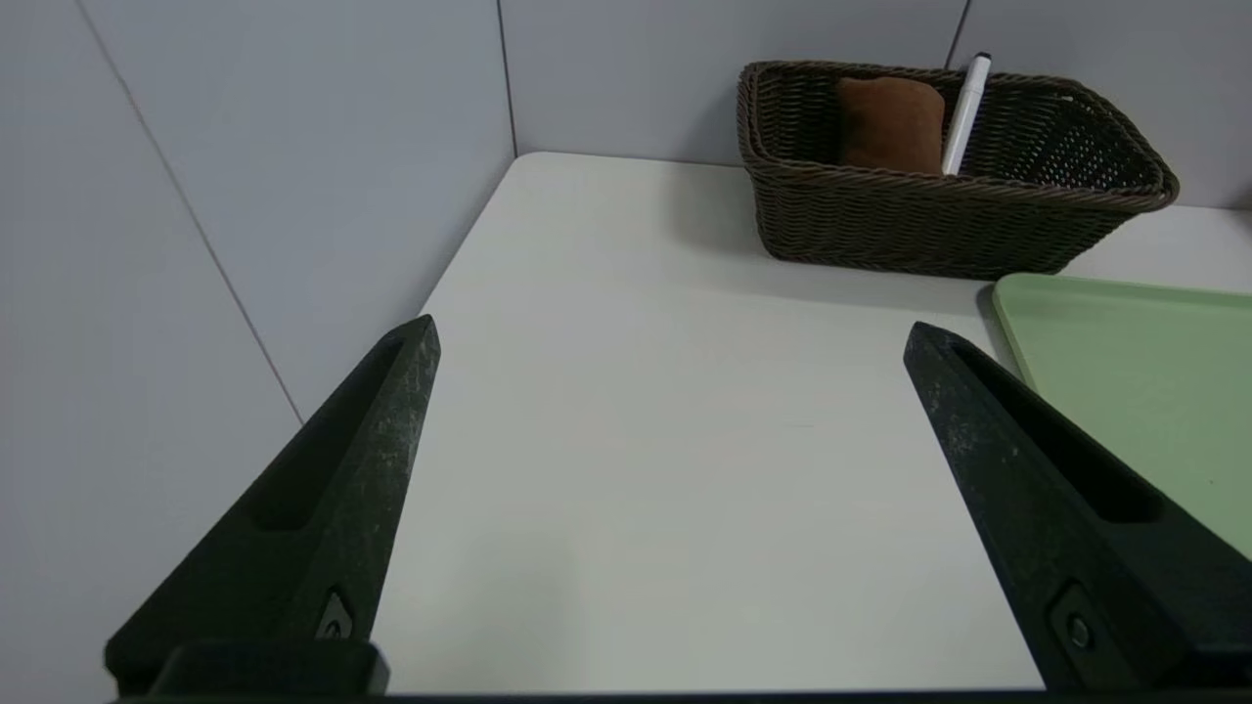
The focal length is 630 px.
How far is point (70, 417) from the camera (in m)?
0.227
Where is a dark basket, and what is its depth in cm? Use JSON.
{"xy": [1076, 140], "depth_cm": 51.5}
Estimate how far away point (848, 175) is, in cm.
42.1
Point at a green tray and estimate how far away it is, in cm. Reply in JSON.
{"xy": [1132, 353], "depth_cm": 43.5}
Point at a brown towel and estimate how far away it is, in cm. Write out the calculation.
Pixel: (893, 106)
Endpoints: (842, 121), (941, 127)
Apparent span = √((941 − 842)² + (127 − 121)²) = 99 px
True span ≈ 7.7 cm
Depth = focal length × true span / apparent span = 630 × 7.7 / 99 = 49.0 cm
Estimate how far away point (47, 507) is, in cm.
22.3
